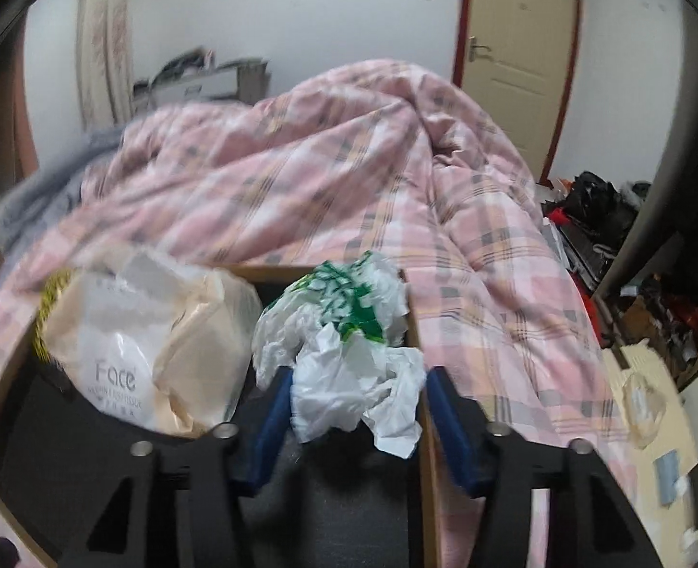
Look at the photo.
- Distance (the tray at (422, 457), the surface at (574, 147)): 224.6 centimetres
- shallower of the tray at (422, 457) and the surface at (576, 170): the tray at (422, 457)
- the white-and-green plastic bag at (348, 356) distance from lens: 10.2 centimetres
